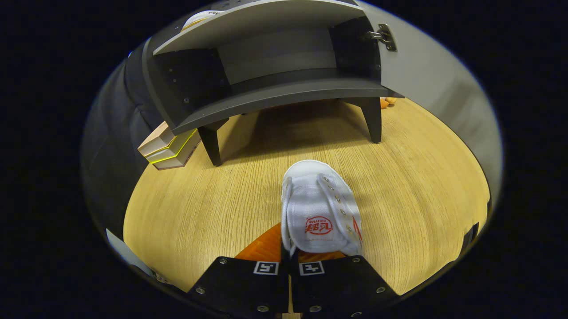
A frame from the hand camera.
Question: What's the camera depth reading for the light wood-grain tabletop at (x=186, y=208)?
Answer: Approximately 20.8 cm.

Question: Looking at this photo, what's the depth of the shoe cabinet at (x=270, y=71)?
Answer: Approximately 33.8 cm.

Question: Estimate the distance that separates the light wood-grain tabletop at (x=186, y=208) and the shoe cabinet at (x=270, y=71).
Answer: Approximately 44.9 cm.

